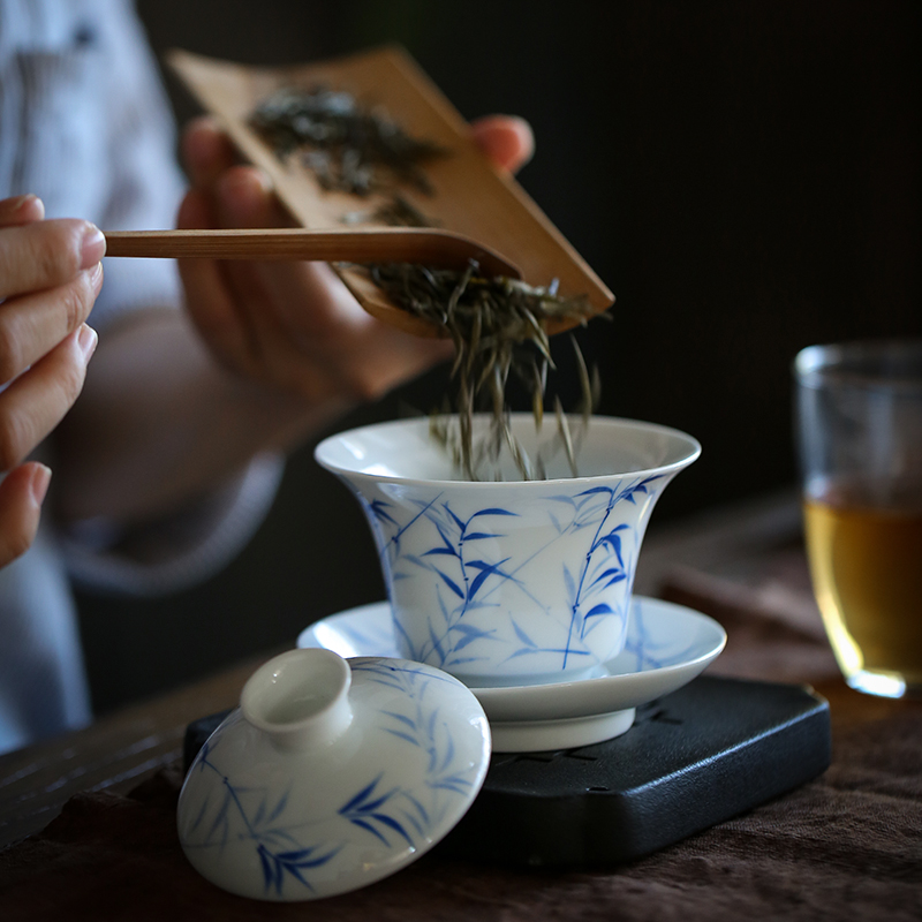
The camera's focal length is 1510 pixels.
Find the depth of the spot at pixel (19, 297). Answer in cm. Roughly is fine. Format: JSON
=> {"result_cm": 36}
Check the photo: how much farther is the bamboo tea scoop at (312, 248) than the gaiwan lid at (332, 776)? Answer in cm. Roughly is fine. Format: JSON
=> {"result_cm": 6}
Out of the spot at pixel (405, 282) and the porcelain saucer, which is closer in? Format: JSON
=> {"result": "porcelain saucer"}
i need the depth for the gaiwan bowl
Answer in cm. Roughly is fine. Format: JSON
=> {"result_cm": 37}
